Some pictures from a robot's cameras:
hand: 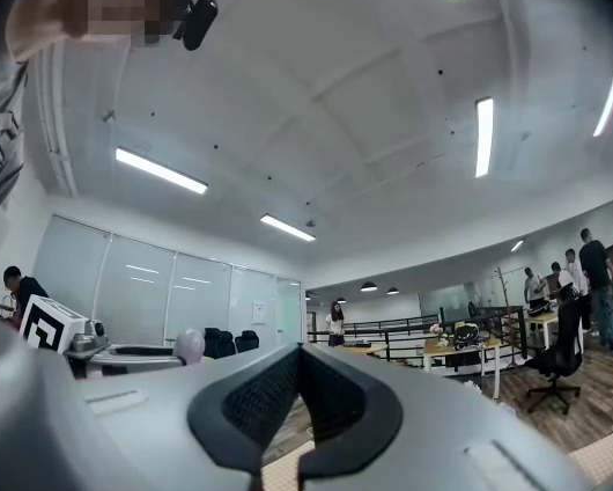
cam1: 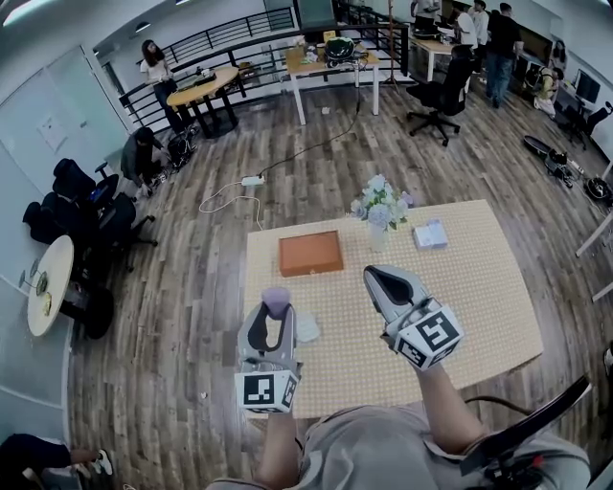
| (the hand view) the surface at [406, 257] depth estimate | 328 centimetres |
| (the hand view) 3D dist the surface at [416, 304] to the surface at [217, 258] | 759 centimetres |
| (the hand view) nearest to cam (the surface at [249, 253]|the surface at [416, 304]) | the surface at [249, 253] |
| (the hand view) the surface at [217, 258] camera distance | 318 centimetres |
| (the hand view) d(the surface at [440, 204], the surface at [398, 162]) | 130 centimetres |
